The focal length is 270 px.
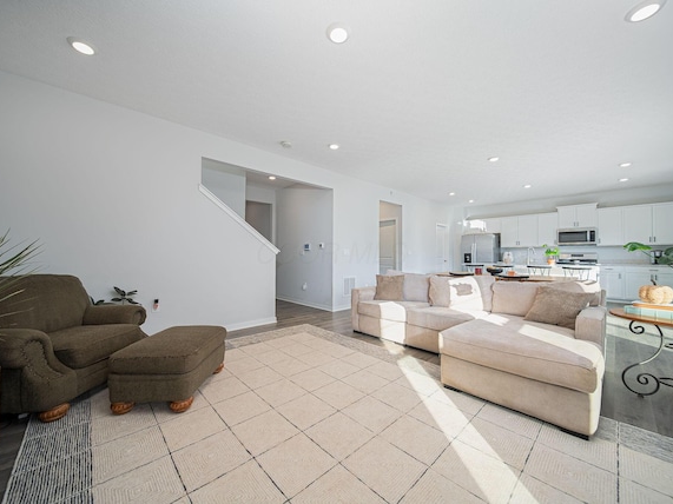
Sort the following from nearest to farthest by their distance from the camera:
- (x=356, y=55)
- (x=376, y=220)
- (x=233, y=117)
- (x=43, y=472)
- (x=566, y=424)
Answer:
1. (x=43, y=472)
2. (x=566, y=424)
3. (x=356, y=55)
4. (x=233, y=117)
5. (x=376, y=220)

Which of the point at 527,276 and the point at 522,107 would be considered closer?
the point at 522,107

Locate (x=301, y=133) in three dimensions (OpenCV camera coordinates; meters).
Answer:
(-0.48, -1.58, 3.54)

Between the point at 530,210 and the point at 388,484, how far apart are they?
8.72 metres

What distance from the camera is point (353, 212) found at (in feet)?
18.2

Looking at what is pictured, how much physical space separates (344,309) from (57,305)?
162 inches

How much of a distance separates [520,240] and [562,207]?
121cm

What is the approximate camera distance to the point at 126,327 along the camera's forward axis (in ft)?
7.32

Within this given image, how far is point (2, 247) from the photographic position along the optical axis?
2359mm

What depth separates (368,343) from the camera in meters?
3.26

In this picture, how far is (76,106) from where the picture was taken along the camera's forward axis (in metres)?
2.69

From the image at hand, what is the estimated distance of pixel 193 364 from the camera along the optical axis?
183 centimetres

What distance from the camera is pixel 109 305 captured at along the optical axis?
8.22 ft

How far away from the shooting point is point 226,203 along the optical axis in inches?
194

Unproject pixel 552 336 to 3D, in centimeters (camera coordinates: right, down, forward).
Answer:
(164, 64, 207)

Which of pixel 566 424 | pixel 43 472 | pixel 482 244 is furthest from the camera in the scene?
pixel 482 244

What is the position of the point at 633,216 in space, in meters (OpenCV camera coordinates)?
(6.56, -0.79, 6.02)

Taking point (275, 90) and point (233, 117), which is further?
point (233, 117)

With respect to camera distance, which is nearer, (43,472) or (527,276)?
(43,472)

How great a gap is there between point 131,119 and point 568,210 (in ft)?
29.6

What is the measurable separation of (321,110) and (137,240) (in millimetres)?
2582

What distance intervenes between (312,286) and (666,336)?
17.6ft

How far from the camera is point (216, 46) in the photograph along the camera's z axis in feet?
6.73
